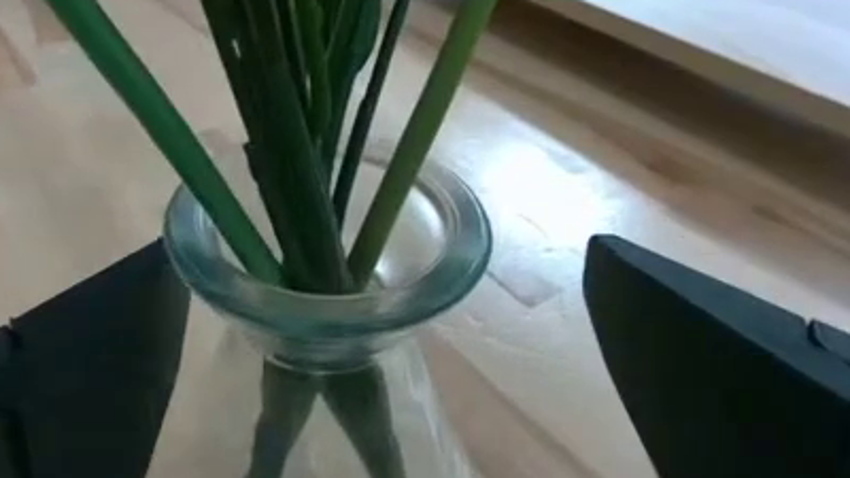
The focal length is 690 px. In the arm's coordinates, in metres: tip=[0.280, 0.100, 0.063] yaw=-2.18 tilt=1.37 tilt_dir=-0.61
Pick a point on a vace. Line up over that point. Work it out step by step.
Vace: at (328, 266)
Where the gripper would land: (406, 270)
Gap right in the image ≈ -0.012 m
Gap up in the image ≈ -0.014 m
Image right, in the arm's axes = (cos(yaw), sin(yaw)) = (cos(-2.18), sin(-2.18)) = (-0.572, -0.820)
Image up, in the arm's axes = (-sin(yaw), cos(yaw)) = (0.820, -0.572)
Move = gap right × image right + gap up × image up = -0.012 × (-0.572, -0.820) + (-0.014) × (0.820, -0.572) = (-0.005, 0.018) m
Goal = tip + move = (0.280, 0.100) + (-0.005, 0.018) = (0.275, 0.118) m
Length of the move = √((-0.005)² + 0.018²) = 0.019 m
Lined up to begin with (within 0.02 m)? 0.019 < 0.02, so yes
